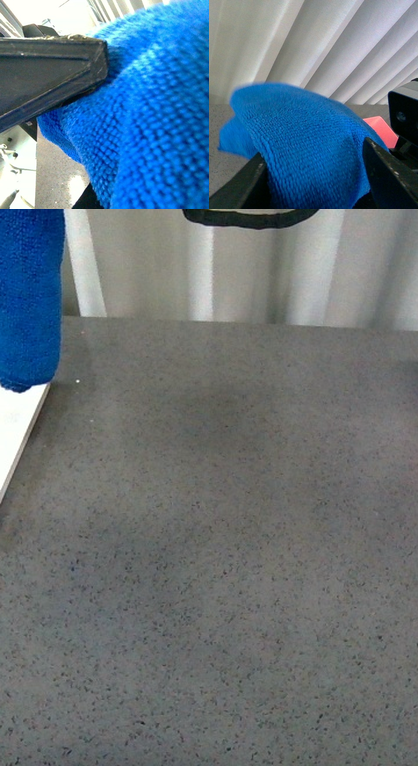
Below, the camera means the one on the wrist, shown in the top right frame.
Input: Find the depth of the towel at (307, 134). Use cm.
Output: about 9 centimetres
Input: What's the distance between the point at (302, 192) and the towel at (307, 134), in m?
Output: about 0.03 metres
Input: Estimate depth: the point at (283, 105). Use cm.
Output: about 11 centimetres
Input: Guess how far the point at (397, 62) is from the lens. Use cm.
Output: about 74 centimetres
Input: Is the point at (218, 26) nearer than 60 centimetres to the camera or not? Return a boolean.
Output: true
